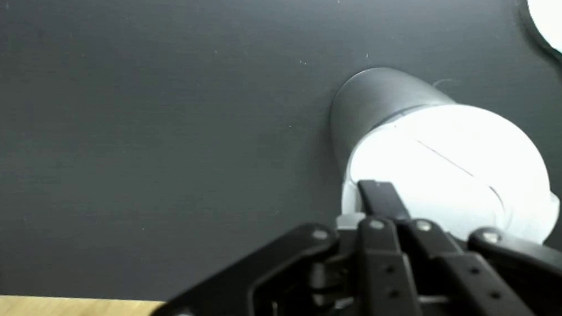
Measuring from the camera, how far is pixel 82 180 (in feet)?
1.49

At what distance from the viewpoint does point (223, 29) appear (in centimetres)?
39.3

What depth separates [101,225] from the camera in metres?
0.47

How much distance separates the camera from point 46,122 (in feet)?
1.44

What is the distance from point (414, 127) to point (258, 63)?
24.8cm

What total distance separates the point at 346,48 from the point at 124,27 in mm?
214

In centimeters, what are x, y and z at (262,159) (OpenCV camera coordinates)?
(-1.9, 0.2, 42.4)

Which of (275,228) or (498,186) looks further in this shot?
(275,228)

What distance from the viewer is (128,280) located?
483 millimetres

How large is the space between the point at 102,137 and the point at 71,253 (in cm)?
14.9

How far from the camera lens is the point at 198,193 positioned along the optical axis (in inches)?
17.43

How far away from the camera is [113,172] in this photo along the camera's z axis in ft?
1.47

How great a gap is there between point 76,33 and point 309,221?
0.30 metres

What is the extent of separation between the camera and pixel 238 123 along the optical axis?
0.42 m

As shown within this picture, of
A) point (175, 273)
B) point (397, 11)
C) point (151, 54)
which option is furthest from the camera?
point (175, 273)

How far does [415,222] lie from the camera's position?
0.13m

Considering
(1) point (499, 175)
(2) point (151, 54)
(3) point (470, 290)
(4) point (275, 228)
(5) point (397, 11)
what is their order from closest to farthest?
1. (3) point (470, 290)
2. (1) point (499, 175)
3. (5) point (397, 11)
4. (2) point (151, 54)
5. (4) point (275, 228)

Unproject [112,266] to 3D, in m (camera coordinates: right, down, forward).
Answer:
(-0.194, 0.125, 0.481)

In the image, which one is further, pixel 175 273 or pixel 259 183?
pixel 175 273

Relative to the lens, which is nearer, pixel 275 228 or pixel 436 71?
pixel 436 71

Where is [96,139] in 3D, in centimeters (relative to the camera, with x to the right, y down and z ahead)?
(-19.2, -1.9, 43.9)

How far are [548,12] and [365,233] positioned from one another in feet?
1.09

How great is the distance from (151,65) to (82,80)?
0.240 feet
